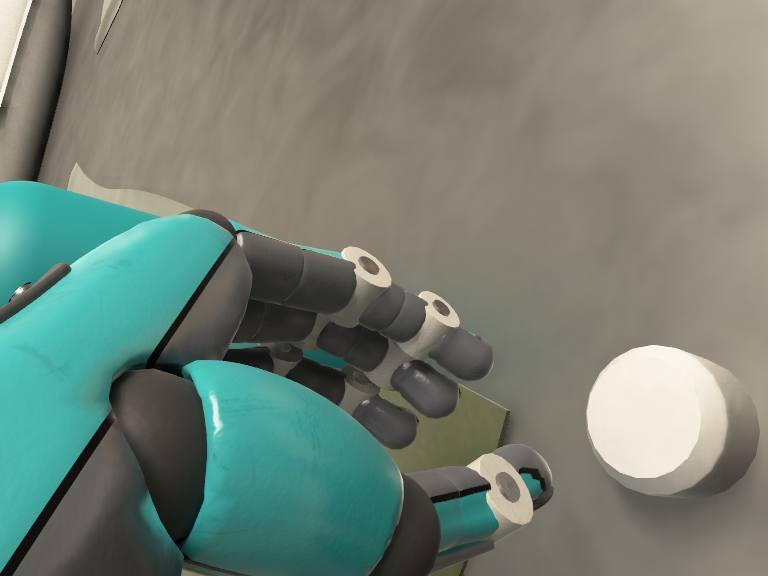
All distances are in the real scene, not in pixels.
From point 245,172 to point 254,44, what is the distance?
98mm

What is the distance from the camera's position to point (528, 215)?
0.608ft

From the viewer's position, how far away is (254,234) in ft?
0.305

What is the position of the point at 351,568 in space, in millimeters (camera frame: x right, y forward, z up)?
(-3, 65, -29)

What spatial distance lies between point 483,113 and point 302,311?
0.126m

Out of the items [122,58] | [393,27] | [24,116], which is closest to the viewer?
[393,27]

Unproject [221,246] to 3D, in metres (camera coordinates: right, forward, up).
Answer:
(-0.021, 0.082, 0.005)

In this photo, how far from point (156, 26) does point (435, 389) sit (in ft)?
2.106

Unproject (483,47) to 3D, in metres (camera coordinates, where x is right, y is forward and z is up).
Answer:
(0.035, 0.221, 0.084)

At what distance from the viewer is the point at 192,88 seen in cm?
48.8

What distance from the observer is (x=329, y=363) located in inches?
8.52

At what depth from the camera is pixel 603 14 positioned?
18.1 centimetres

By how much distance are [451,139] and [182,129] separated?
32.3 centimetres

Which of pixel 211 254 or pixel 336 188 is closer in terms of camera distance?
pixel 211 254

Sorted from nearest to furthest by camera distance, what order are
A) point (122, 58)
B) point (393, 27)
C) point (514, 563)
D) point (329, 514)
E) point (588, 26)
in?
point (329, 514) < point (514, 563) < point (588, 26) < point (393, 27) < point (122, 58)

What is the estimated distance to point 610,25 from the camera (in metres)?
0.178

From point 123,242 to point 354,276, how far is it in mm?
40

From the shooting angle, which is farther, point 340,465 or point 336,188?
point 336,188

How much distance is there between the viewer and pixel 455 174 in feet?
0.708

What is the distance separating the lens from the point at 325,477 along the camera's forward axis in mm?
61

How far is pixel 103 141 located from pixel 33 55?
1.512ft

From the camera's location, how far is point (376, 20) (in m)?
0.286

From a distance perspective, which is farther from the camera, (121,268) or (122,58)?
(122,58)
